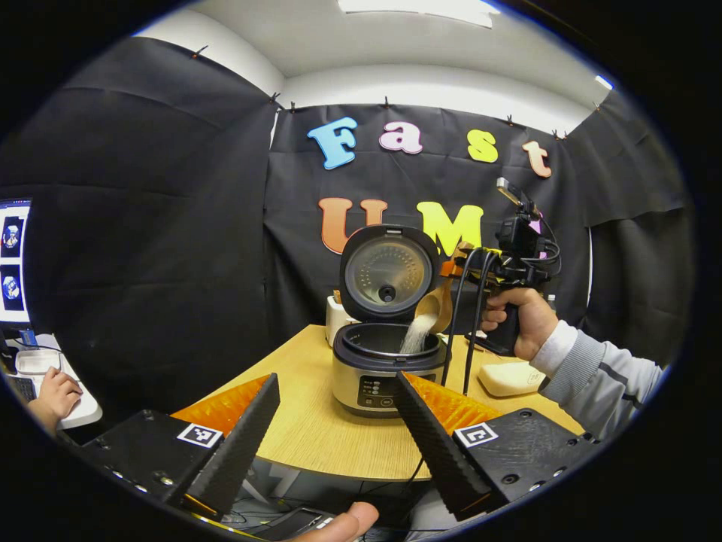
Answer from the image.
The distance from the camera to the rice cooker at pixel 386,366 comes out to 34.5 cm.
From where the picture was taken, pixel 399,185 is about 109.8 cm away.
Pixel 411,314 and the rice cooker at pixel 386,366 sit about 22.8 cm from each other.
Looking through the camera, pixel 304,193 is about 108.7 cm away.
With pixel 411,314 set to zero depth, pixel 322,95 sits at 51.7 cm.
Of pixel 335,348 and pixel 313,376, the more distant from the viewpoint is pixel 313,376.
